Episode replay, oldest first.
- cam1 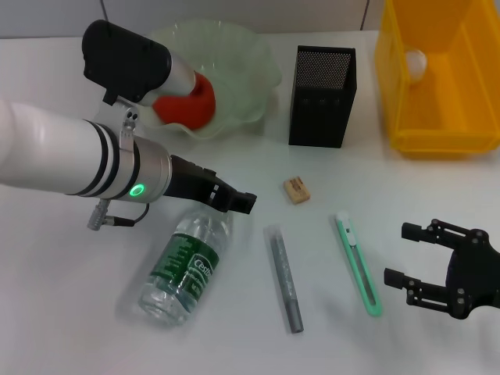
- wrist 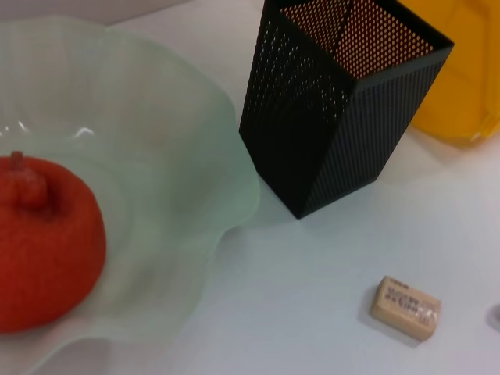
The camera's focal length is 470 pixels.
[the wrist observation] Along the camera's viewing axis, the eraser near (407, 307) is 25.2 centimeters out.
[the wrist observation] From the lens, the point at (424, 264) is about 28.8 centimeters away.
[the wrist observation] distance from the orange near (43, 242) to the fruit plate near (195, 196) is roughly 8.8 centimeters
